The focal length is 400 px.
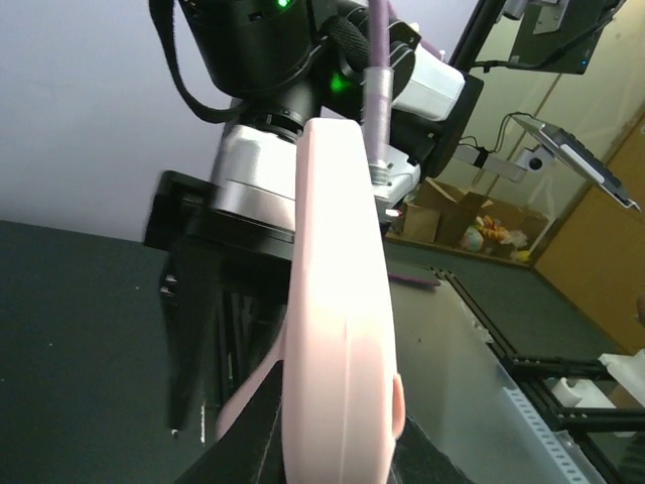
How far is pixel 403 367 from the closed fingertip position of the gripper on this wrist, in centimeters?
57.5

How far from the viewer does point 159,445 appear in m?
0.396

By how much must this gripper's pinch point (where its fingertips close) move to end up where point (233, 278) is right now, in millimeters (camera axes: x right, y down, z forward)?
(-43, -17, 92)

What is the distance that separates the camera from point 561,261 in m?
3.535

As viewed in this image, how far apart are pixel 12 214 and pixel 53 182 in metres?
0.091

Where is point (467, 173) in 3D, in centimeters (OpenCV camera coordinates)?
(114.3, -56.4, 314.7)

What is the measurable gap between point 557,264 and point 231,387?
12.465 ft

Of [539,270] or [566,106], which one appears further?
[539,270]

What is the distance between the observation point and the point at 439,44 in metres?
0.674

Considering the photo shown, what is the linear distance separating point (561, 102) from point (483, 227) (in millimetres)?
1140

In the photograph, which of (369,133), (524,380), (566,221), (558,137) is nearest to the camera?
(369,133)

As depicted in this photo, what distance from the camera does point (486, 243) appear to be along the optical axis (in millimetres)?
3570

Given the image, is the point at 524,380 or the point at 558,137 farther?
the point at 524,380

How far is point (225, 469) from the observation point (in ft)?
0.181

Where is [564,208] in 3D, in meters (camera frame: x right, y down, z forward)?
(2.200, -0.333, 3.579)

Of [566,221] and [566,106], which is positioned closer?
[566,106]

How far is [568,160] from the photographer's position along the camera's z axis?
0.600 meters

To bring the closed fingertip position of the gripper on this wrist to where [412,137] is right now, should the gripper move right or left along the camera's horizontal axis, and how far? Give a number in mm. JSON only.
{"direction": "right", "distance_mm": 102}

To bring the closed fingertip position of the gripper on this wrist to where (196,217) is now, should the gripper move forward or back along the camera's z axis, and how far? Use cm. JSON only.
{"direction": "forward", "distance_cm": 7.5}

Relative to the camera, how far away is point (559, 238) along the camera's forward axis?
3603mm

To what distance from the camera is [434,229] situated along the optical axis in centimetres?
331.0

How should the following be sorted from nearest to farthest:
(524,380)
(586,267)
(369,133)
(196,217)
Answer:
(369,133), (196,217), (524,380), (586,267)

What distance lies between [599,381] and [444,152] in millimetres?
684

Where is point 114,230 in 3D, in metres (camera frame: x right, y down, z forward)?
(-0.373, -0.026, 0.702)

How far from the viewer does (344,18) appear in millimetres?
220

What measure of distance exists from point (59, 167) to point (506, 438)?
0.804 metres

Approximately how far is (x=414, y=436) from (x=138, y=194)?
71.1cm
